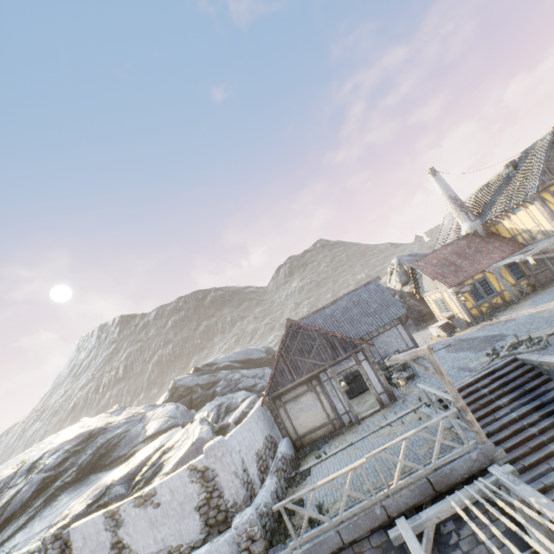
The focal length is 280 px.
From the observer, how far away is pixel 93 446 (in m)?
19.5

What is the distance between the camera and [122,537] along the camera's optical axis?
9.11 meters

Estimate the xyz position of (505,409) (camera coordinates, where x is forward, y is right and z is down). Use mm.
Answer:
(10414, 8608, 4963)

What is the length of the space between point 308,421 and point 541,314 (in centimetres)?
1362

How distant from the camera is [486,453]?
771cm

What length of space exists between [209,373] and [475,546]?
1132 inches

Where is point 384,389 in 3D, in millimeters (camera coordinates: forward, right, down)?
(13805, 5371, 5587)

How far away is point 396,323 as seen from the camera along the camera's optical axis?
19.4m

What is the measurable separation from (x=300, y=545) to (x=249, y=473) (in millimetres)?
2977

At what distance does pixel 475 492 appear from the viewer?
6.89 meters

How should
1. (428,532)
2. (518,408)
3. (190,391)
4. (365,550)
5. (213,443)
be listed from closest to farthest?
(428,532) < (365,550) < (213,443) < (518,408) < (190,391)

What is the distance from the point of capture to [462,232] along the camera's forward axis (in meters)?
23.1

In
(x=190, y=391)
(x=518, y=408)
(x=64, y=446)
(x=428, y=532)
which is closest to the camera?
(x=428, y=532)

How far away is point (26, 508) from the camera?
1510cm

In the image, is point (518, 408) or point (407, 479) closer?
point (407, 479)

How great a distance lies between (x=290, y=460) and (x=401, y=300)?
21280 millimetres

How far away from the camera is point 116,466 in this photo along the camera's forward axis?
1798 centimetres

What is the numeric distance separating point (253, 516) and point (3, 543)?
14479 mm

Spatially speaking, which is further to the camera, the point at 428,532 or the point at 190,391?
the point at 190,391

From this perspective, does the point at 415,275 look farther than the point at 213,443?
Yes

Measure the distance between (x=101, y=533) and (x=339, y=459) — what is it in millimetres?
8649

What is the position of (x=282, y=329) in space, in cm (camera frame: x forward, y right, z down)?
(7812, 159, 1477)

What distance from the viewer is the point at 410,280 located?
2902 centimetres
